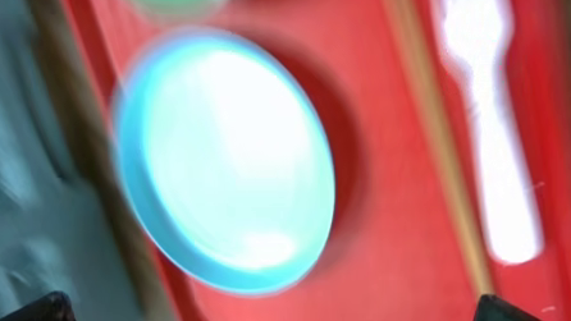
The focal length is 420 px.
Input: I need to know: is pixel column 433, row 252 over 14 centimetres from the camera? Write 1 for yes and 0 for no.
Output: 1
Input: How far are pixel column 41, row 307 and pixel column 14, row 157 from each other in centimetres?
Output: 31.4 centimetres
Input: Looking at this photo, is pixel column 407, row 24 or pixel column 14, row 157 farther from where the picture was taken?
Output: pixel column 14, row 157
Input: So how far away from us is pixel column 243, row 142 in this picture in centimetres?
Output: 28.5 centimetres
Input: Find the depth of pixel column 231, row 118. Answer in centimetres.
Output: 28.3 centimetres
